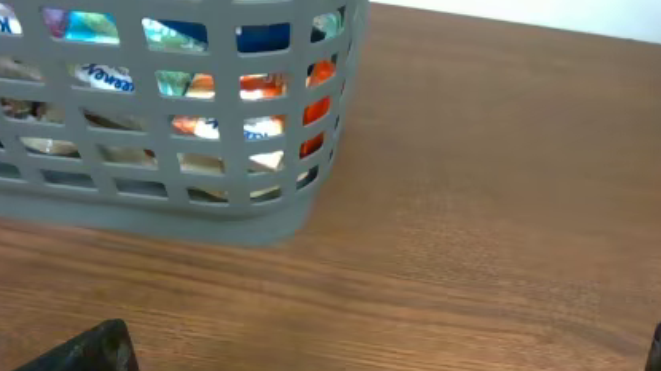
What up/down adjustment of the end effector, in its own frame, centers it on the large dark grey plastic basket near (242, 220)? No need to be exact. down by 3 inches
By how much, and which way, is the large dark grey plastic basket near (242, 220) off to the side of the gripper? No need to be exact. left by 3 inches
